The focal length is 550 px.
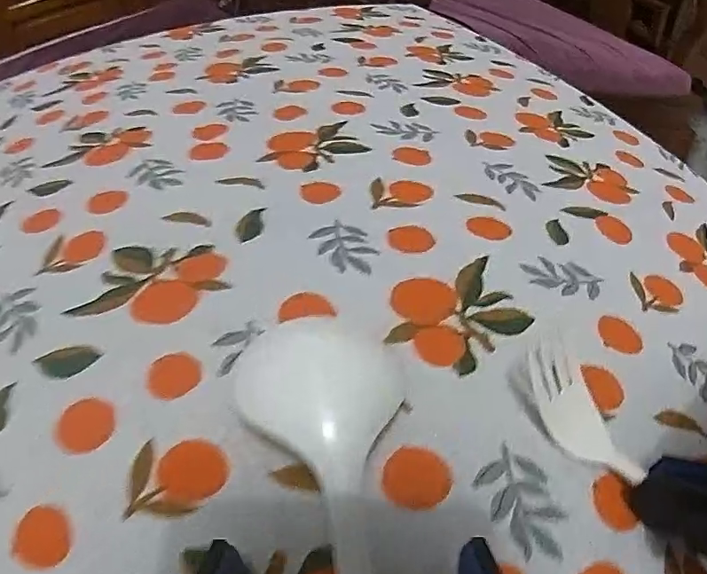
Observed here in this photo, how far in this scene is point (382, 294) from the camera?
208mm

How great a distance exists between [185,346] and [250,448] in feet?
0.159

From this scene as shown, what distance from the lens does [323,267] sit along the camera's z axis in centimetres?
21.8

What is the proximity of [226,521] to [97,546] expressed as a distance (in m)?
0.040

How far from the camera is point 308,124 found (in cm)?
31.2

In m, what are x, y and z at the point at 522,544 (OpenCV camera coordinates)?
(0.049, 0.072, 0.138)

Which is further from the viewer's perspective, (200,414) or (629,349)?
(629,349)

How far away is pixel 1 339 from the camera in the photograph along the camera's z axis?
18.5 centimetres

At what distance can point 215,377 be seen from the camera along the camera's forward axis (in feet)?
0.576

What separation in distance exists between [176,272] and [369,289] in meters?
0.078

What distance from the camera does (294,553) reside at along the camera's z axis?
0.438 ft

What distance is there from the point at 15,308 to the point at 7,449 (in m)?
0.070

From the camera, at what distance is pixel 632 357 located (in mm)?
195

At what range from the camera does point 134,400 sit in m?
0.167

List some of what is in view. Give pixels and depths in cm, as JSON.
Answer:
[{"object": "spoon", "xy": [341, 468], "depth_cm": 14.8}]

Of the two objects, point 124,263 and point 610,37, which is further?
point 610,37

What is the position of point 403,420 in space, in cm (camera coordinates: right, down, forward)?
(1.6, 4.2, 16.7)

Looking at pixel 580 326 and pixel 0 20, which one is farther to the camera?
pixel 0 20
